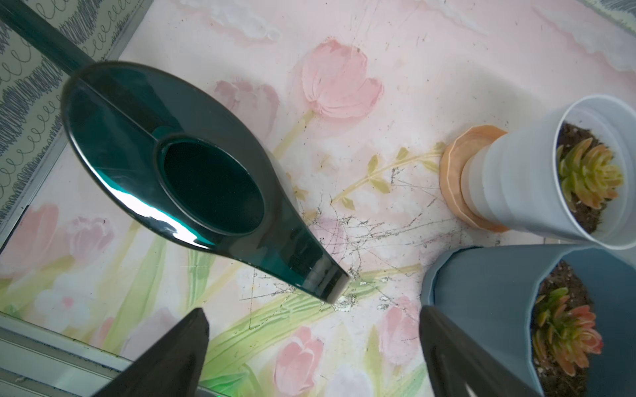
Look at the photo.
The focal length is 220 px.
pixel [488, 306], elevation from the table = 9cm
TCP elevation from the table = 17cm
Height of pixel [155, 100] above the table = 15cm
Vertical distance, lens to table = 27cm
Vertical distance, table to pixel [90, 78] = 16cm
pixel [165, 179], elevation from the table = 15cm
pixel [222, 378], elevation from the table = 0cm
